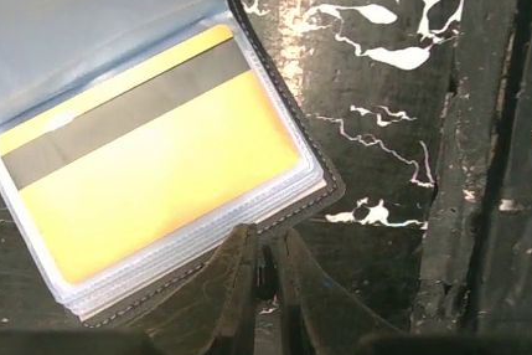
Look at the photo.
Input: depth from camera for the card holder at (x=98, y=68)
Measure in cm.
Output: 16.2 cm
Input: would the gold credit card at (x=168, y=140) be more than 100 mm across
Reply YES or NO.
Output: NO
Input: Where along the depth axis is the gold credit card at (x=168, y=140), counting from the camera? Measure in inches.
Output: 6.7 in
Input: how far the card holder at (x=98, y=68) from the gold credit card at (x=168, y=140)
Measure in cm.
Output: 3.0 cm
